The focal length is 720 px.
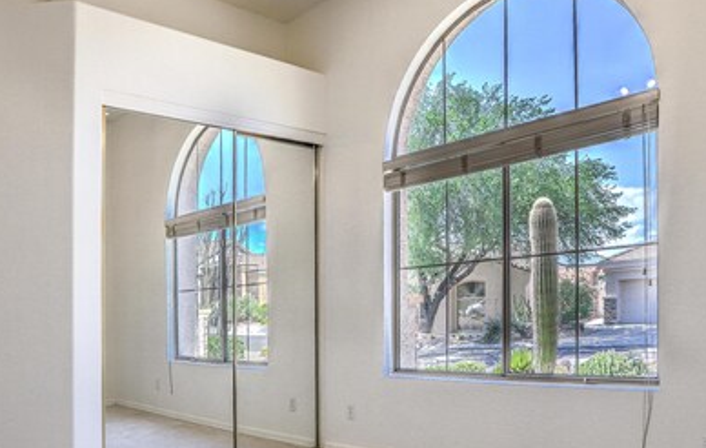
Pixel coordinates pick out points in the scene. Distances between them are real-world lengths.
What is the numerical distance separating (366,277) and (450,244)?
0.60 metres

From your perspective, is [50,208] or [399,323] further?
[399,323]

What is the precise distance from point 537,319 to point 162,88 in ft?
8.06

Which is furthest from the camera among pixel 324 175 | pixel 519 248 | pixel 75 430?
pixel 324 175

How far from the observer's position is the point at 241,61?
4404mm

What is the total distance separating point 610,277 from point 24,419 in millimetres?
3027

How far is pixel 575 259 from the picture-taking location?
397 cm

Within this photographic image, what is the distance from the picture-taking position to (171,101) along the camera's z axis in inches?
156

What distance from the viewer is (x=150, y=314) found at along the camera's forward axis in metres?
3.89

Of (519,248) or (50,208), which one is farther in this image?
(519,248)

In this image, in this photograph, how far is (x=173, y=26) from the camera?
448 centimetres

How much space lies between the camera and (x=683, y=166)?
355cm

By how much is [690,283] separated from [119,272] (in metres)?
2.85

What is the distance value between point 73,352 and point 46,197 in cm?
76

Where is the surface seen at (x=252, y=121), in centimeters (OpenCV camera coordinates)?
(-63, -64, 444)

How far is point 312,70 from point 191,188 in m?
1.45

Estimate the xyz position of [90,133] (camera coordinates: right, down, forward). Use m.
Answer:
(-1.31, -0.45, 3.54)

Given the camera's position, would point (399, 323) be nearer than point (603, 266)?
No

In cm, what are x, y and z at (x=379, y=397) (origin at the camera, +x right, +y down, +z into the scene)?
(17, 112, 465)

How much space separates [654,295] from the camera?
146 inches

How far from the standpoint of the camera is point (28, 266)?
3.39 m

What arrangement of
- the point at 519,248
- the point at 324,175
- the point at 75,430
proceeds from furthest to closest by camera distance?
the point at 324,175 > the point at 519,248 > the point at 75,430

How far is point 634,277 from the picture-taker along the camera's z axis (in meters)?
3.79
